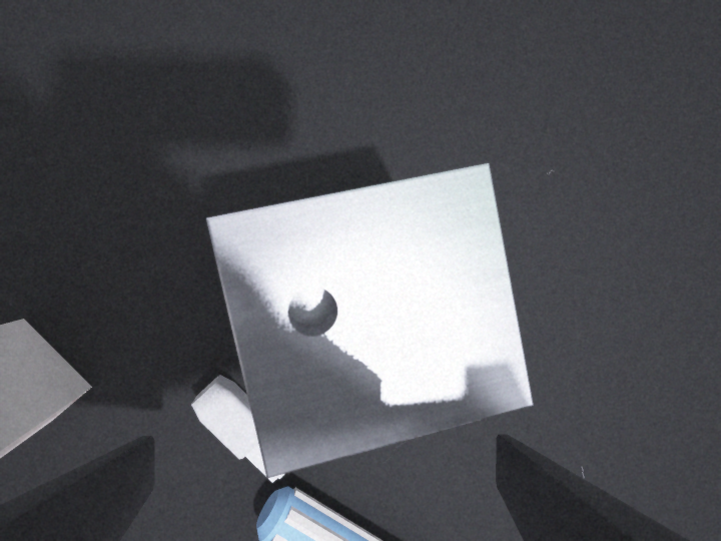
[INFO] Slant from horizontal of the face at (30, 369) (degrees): 90
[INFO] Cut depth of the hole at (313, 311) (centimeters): 1.4
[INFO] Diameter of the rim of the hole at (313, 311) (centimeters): 1.1
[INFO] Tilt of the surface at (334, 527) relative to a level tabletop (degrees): 68
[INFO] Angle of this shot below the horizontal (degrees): 81
